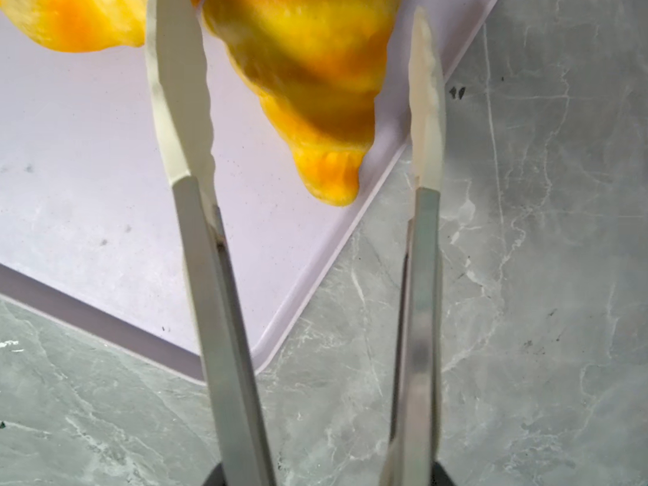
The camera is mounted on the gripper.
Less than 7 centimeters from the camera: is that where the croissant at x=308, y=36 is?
no

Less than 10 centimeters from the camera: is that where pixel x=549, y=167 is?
no

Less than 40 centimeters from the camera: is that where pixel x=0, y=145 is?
yes

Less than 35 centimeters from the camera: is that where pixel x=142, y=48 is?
yes

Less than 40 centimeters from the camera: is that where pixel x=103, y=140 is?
yes

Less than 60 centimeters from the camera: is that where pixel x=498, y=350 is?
yes

